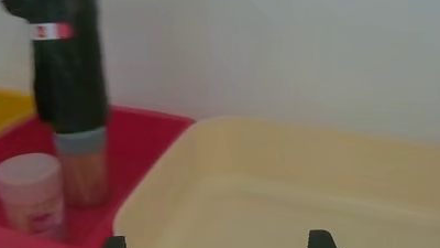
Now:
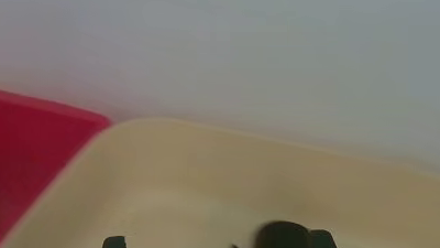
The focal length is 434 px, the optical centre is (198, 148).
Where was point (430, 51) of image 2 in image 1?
out of view
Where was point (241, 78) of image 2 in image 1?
[314, 96]
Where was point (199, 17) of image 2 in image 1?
[283, 51]
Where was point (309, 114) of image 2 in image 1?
[368, 120]
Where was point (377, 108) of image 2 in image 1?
[422, 112]
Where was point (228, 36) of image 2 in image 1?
[304, 64]
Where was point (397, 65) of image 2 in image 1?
[434, 77]
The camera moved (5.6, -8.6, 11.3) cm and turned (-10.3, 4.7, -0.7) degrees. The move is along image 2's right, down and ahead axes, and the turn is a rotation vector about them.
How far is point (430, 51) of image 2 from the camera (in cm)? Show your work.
Match in image 1: out of view, so can't triangulate
Estimated depth ~ 30.7 cm
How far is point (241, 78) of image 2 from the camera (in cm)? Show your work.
Match in image 1: (314, 96)
Lens distortion: small
Without the rotation = (314, 96) rotated by (10.3, -4.7, 0.7) degrees = (281, 17)
Parallax in y = 17 - 78 = -61 px
Pixels from centre = 17 - 148 = -131 px
Depth = (focal length * move down - pixels from centre * move ahead) / parallax = (434 * (-8.6) - (-131) * 11.3) / (-61) = (-3732.4 - (-1480.3)) / (-61) = -2252.1 / (-61) = 36.9 cm
